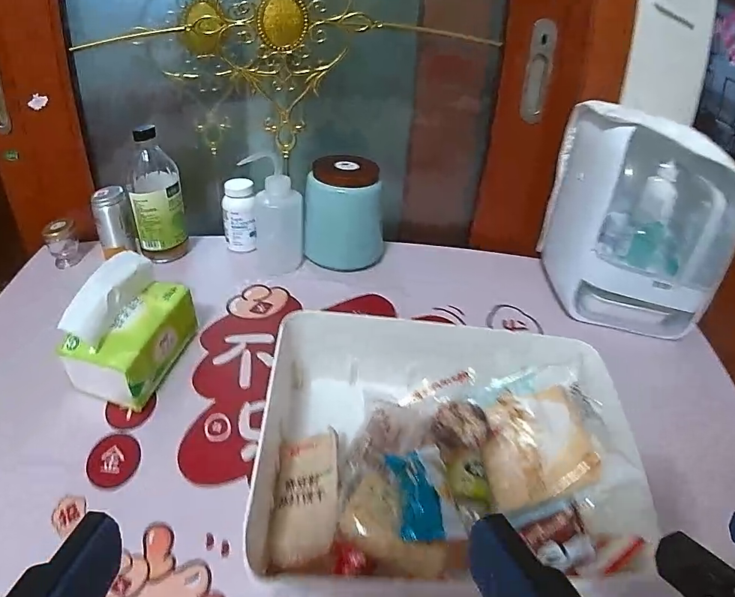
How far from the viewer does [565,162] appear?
1.970ft

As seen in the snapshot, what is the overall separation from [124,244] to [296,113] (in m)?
0.31

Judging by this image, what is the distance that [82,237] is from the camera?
66.2 centimetres

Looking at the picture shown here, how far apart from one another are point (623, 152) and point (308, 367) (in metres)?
0.44

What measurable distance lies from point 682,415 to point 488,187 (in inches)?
16.90

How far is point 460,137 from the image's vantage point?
0.66 metres

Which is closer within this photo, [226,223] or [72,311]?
[72,311]

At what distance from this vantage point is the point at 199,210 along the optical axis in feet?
2.25

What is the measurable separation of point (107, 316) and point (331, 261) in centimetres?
30.9

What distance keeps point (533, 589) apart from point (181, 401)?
0.42 metres

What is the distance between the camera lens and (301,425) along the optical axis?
41.9 cm

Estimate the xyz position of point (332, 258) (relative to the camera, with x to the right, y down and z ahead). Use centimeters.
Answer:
(-4.6, -5.4, 61.8)

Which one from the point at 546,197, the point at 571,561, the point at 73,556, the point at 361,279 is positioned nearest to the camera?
the point at 73,556

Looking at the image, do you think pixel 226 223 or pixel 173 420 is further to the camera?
pixel 226 223

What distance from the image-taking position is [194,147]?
25.20 inches

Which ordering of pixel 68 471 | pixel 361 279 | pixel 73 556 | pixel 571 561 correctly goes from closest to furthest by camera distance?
pixel 73 556 < pixel 571 561 < pixel 68 471 < pixel 361 279

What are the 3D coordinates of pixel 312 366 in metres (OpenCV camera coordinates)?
(-0.055, 0.067, 0.453)

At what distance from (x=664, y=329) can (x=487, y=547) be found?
0.67m

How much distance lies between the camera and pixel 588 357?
43.3 centimetres

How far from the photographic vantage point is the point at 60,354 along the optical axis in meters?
0.38

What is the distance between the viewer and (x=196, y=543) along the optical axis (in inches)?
12.29

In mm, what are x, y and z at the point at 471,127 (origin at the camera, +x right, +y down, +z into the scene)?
(160, -258, 649)

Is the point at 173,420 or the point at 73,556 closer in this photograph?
the point at 73,556
